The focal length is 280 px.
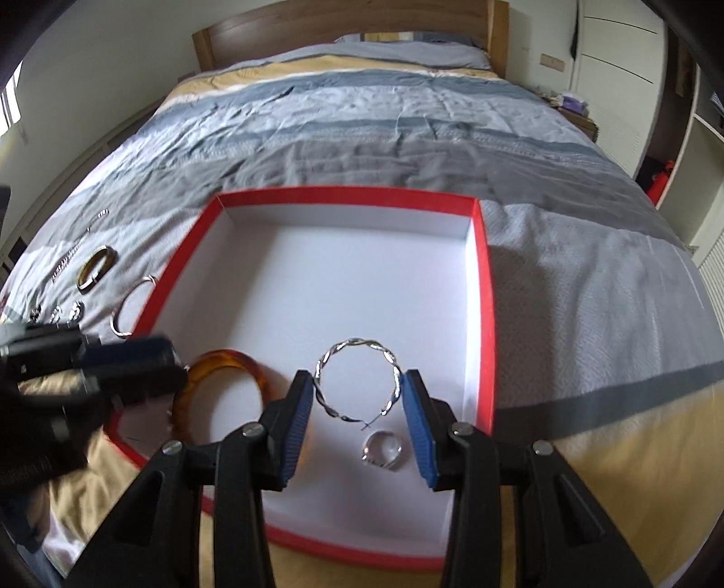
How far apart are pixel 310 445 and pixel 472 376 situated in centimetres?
9.2

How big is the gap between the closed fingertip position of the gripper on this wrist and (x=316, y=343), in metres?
0.046

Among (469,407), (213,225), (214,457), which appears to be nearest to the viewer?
(214,457)

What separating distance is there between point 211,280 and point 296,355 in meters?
0.099

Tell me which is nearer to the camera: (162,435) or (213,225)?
(162,435)

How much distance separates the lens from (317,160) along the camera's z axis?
303 mm

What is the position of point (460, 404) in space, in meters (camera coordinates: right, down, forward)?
(0.055, 0.053, 0.135)

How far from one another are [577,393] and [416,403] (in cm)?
11.6

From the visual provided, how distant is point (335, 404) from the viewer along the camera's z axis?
0.144 metres

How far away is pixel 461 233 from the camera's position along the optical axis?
0.609ft

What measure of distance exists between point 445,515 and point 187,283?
0.225 meters

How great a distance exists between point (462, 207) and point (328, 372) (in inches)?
5.39

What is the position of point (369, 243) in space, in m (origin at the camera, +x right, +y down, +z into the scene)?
(0.008, -0.045, 0.201)

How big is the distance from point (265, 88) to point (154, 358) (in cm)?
100.5

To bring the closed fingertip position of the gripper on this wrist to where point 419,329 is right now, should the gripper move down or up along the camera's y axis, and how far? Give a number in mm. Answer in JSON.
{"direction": "up", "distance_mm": 22}

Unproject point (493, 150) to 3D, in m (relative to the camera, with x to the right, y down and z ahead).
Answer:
(0.186, -0.211, 0.306)

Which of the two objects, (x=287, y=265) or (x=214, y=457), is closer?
(x=214, y=457)

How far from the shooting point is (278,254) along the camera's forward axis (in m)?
0.206

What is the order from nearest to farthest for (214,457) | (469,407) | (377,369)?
(214,457), (469,407), (377,369)

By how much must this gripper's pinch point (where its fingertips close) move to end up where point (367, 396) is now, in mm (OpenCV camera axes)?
(4, 13, 15)

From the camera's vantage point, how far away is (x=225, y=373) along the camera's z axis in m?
0.157

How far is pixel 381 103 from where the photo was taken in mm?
449

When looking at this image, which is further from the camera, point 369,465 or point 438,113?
point 438,113

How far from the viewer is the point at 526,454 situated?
6.5 centimetres

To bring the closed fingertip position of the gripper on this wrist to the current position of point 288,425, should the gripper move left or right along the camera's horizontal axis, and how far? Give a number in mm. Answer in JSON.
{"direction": "left", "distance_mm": 24}

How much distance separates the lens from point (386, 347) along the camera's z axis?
0.158 metres

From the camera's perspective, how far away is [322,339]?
0.543 ft
